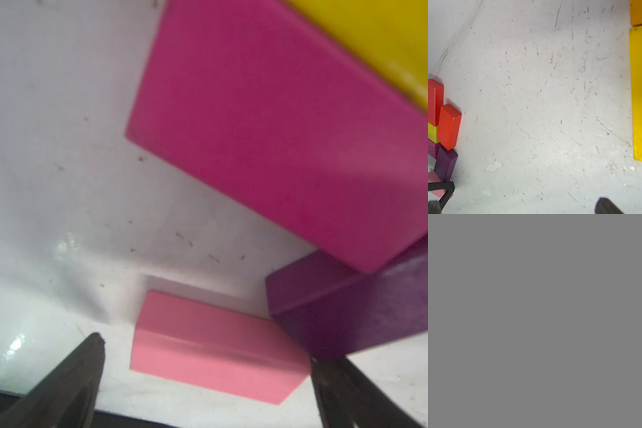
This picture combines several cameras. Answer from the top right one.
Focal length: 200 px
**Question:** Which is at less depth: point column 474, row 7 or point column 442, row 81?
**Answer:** Going with point column 474, row 7.

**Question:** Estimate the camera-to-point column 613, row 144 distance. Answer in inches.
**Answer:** About 7.0 inches from the camera.

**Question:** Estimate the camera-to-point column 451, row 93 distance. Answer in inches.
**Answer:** It's about 10.6 inches away.

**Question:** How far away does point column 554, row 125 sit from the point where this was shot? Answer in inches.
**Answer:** About 7.9 inches from the camera.

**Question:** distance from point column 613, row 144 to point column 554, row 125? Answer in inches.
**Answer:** They're about 2.1 inches apart.

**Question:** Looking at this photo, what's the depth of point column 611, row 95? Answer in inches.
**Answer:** Approximately 6.6 inches.

